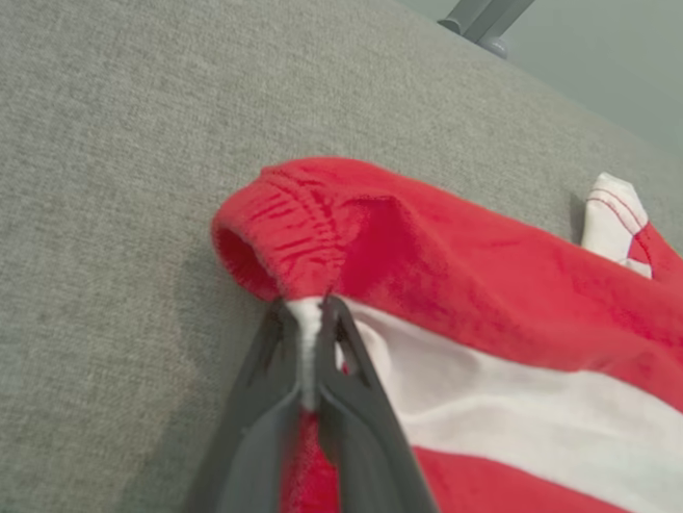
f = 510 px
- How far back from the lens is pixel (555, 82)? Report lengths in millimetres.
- 666mm.
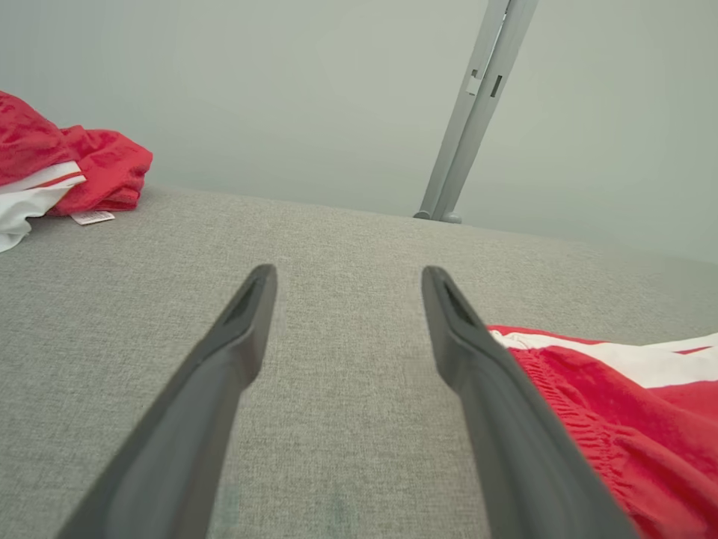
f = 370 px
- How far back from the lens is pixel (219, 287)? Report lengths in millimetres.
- 252mm.
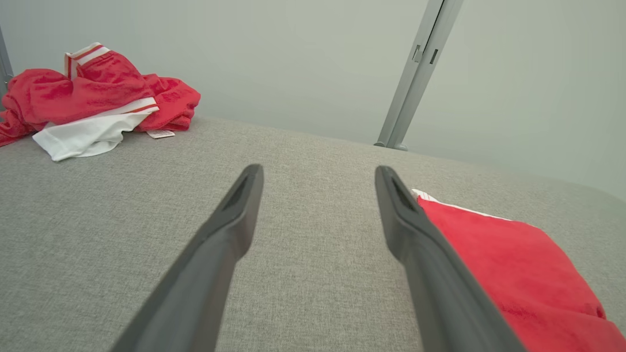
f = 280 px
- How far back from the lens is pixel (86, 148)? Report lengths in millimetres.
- 291mm.
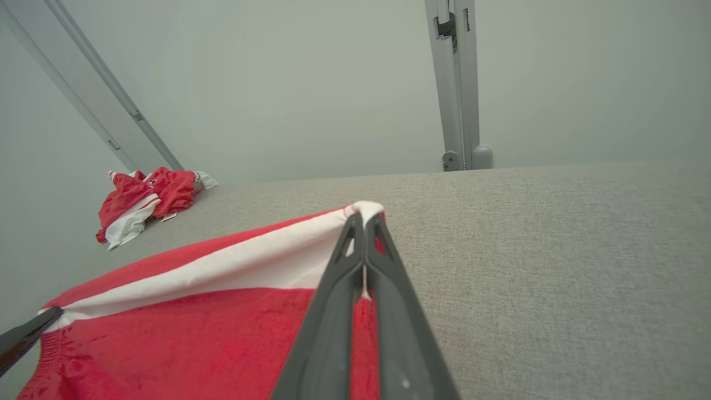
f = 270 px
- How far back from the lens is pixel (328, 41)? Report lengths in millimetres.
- 557mm.
